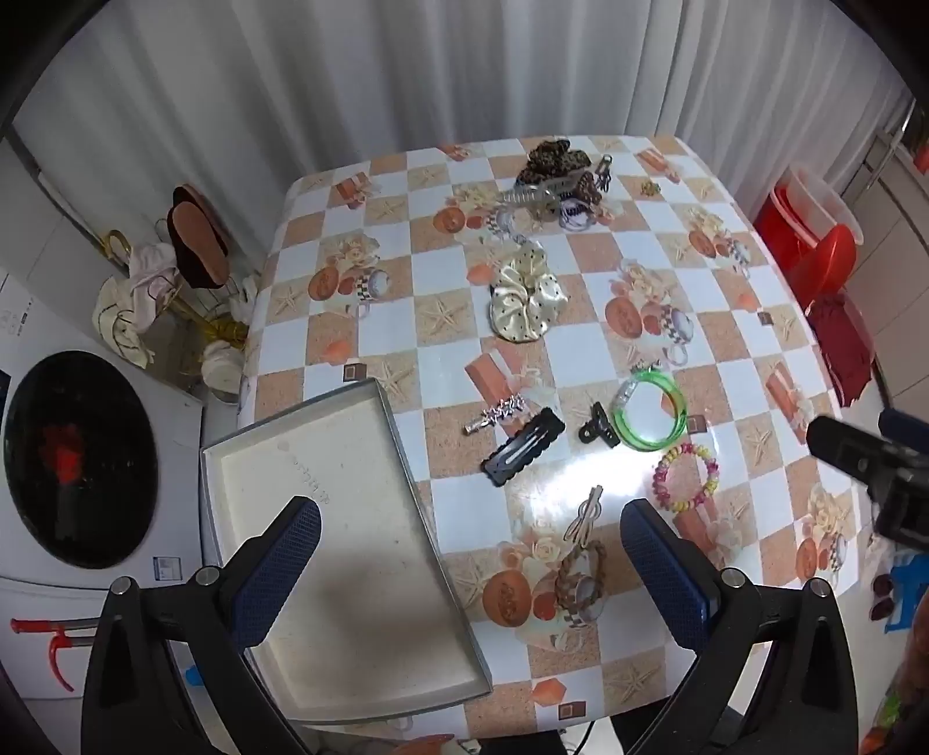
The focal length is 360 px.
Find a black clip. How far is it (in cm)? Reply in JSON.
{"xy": [543, 428], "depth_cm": 31.3}
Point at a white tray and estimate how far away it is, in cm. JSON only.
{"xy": [372, 635], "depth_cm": 25.6}
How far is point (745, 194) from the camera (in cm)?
74.5
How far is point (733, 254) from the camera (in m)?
0.37
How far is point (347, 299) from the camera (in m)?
0.38
